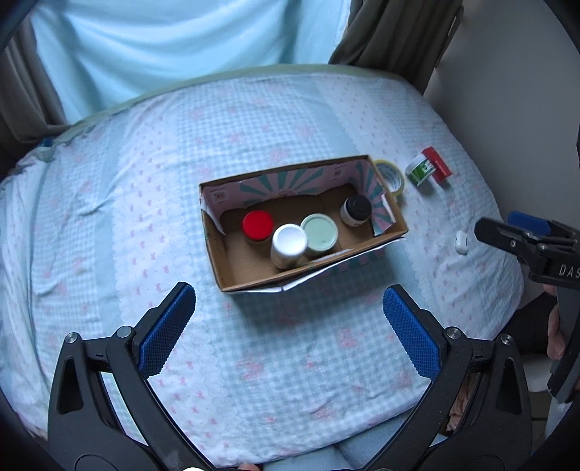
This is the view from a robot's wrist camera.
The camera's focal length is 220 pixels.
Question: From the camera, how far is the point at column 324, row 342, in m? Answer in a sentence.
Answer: The point at column 324, row 342 lies at roughly 0.350 metres from the camera.

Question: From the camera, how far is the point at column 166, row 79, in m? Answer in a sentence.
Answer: The point at column 166, row 79 lies at roughly 0.703 metres from the camera.

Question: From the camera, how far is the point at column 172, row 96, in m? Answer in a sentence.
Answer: The point at column 172, row 96 lies at roughly 0.536 metres from the camera.

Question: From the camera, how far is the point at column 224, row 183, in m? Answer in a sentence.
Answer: The point at column 224, row 183 lies at roughly 0.348 metres from the camera.

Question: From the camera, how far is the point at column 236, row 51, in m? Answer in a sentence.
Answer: The point at column 236, row 51 lies at roughly 0.720 metres from the camera.

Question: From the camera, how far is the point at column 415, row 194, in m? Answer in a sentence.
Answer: The point at column 415, row 194 lies at roughly 0.502 metres from the camera.

